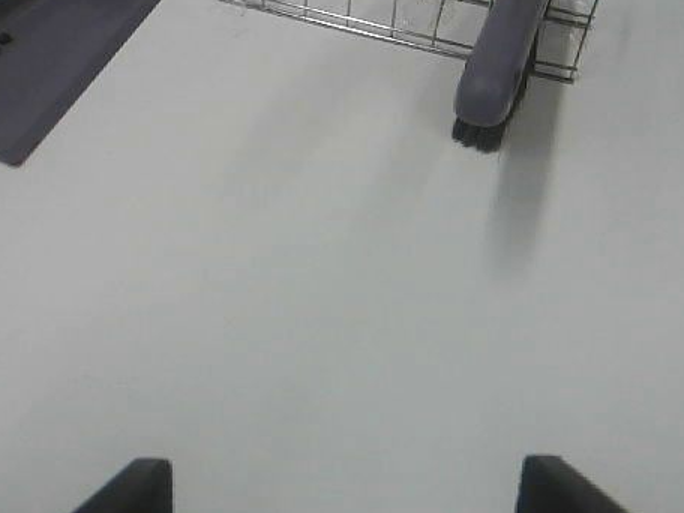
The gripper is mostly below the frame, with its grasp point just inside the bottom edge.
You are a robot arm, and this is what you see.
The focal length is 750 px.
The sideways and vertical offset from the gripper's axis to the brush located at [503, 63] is 3.7 in right and 2.1 in up.
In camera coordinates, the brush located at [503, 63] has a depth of 16.0 in.
